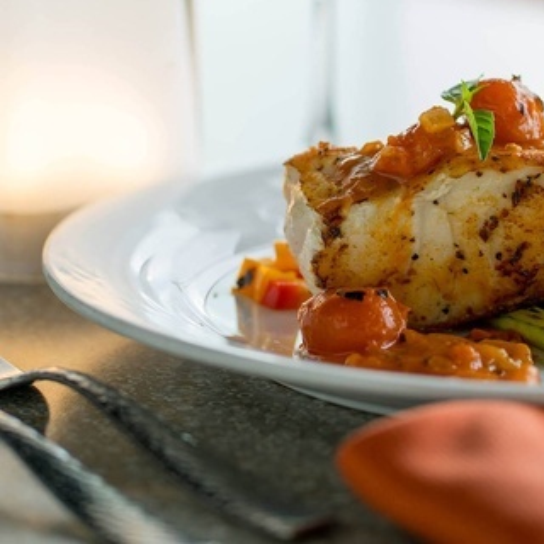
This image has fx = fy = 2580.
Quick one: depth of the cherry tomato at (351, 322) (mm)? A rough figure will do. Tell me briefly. Along the camera's viewing axis, the cherry tomato at (351, 322) is 597 millimetres out.
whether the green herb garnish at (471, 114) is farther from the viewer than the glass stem nope
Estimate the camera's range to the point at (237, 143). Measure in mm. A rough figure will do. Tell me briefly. The point at (237, 143) lies at roughly 879 millimetres from the camera.
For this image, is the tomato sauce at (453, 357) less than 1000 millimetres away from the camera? yep
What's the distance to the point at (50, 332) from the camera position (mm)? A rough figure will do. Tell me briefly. The estimated depth of the point at (50, 332) from the camera is 660 millimetres.
